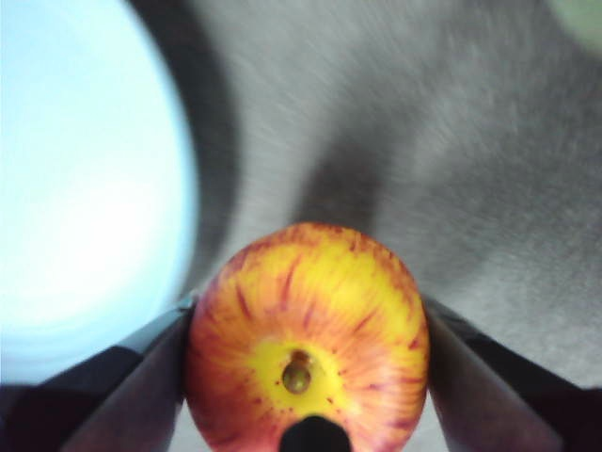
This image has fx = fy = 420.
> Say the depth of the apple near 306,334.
It's 3.9 inches away.
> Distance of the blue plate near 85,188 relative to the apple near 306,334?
Around 5.0 inches, point to point.
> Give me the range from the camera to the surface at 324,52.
Maybe 6.4 inches.
